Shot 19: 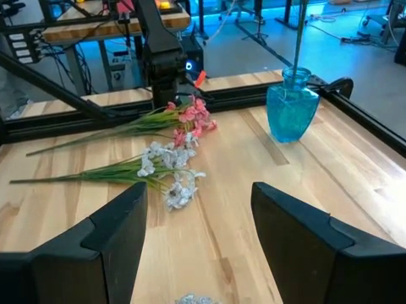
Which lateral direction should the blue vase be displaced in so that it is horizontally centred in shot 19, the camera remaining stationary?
left
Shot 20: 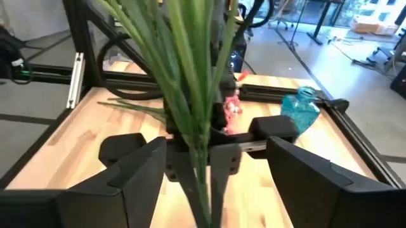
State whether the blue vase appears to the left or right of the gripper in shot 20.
right
